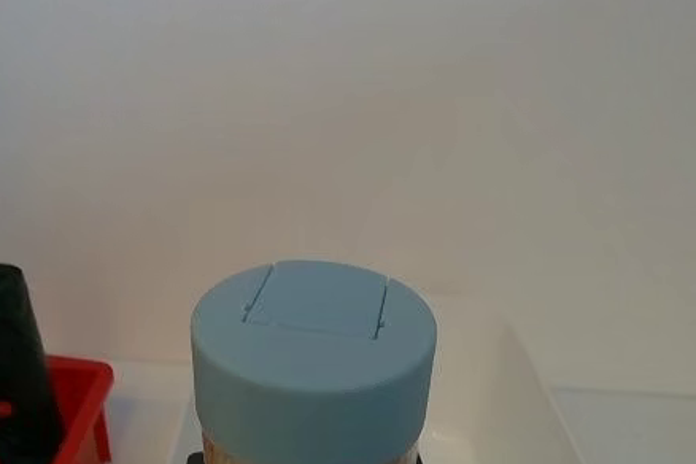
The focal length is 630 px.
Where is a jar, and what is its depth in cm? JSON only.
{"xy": [313, 353], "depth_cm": 10.5}
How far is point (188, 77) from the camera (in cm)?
41.8
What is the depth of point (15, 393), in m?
0.353
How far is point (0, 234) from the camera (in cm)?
49.3
